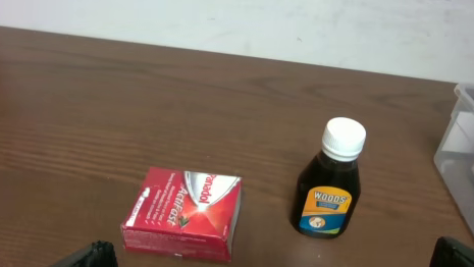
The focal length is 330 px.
* **the bottle seen at <328, 190> forward separation from fingertips along the tool axis:** 14.8 cm
* **lateral move to align with the bottle seen at <328, 190>:** 5.0 cm right
* **the red box seen at <180, 220> forward distance from tips along the tool axis:** 13.5 cm
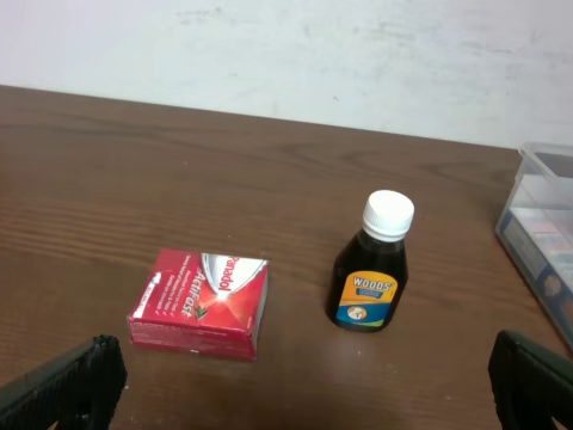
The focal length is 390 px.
* **the red box seen at <197, 311> forward separation from fingertips along the tool axis:** 13.5 cm
* **lateral move to align with the bottle seen at <370, 274>:** 5.0 cm right
* **the bottle seen at <370, 274> forward distance from tips along the tool axis:** 14.7 cm
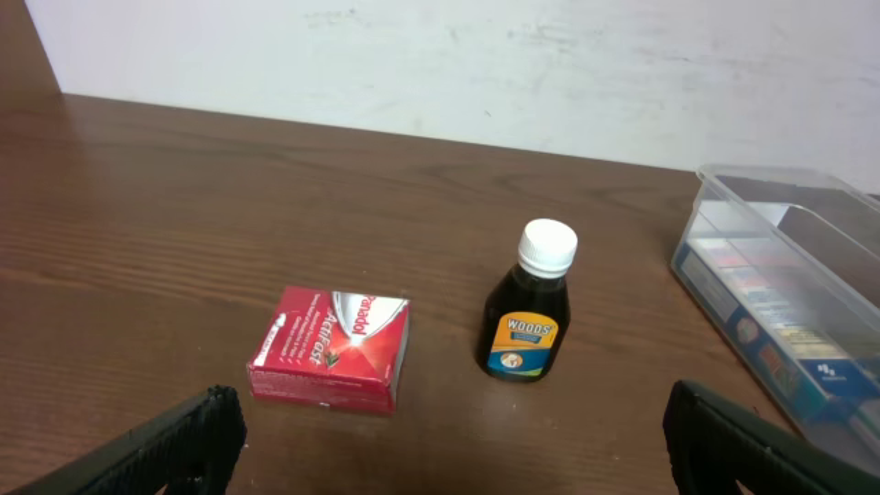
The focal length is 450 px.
* **the container seen at <777, 253> forward separation from fingertips along the tool axis:** 21.4 cm
* **lateral move to align with the bottle seen at <527, 315>:** 5.0 cm right
* **the red box seen at <327, 358> forward distance from tips along the tool axis:** 13.5 cm
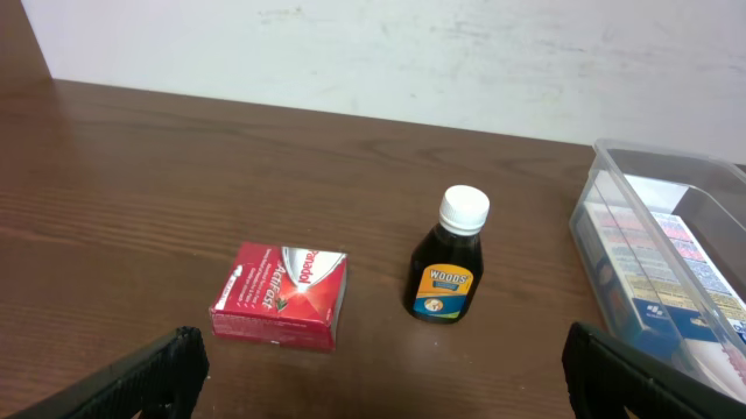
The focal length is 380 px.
* **the bottle seen at <447, 267> forward separation from fingertips along the tool axis:** 14.7 cm
* **lateral move to align with the bottle seen at <447, 267>:** 5.0 cm right
* **the container seen at <667, 315> forward distance from tips along the tool axis:** 14.2 cm
